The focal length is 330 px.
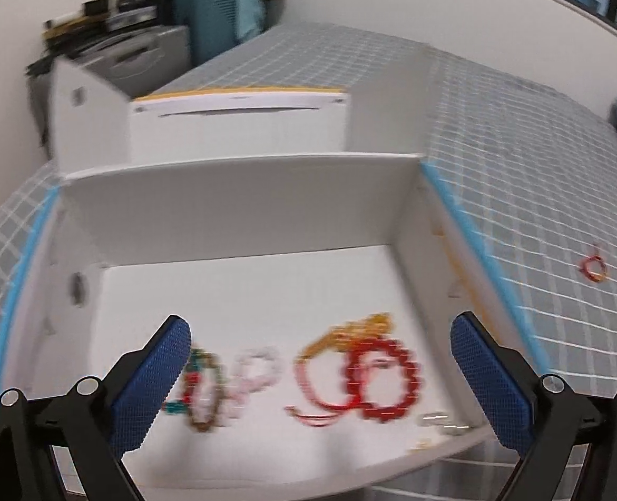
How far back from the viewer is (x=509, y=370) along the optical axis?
0.071m

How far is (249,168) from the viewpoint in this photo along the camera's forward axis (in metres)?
0.252

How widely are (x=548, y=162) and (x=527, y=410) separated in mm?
791

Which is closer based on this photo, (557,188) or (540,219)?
(540,219)

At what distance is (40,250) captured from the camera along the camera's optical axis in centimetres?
18.1

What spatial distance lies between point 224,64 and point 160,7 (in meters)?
0.302

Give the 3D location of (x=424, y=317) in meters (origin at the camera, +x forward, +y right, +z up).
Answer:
(0.300, 0.113, -0.067)

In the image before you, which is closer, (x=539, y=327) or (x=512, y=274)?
(x=539, y=327)

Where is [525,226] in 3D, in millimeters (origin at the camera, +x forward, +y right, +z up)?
(420, 334, 33)

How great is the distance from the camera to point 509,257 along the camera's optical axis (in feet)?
1.200

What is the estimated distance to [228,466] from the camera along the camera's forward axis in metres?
0.201

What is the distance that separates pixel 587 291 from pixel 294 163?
432 millimetres

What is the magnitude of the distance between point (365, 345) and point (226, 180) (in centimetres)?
18.2

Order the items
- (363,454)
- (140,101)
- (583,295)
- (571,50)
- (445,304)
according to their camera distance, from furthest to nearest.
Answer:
1. (571,50)
2. (140,101)
3. (583,295)
4. (445,304)
5. (363,454)

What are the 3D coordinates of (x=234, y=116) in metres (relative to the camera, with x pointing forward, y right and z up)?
(0.439, -0.111, 0.197)

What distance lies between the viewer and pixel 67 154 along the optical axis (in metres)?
0.225

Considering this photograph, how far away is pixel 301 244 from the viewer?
331 mm

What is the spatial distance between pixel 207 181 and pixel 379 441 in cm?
25.2

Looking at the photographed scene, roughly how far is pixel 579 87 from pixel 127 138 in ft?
4.732

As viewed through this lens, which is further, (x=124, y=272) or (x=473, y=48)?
(x=473, y=48)

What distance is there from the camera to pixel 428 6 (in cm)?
85.8

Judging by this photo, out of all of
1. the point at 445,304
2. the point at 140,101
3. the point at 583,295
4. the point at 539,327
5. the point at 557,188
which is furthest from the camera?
the point at 557,188

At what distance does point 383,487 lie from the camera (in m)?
0.197
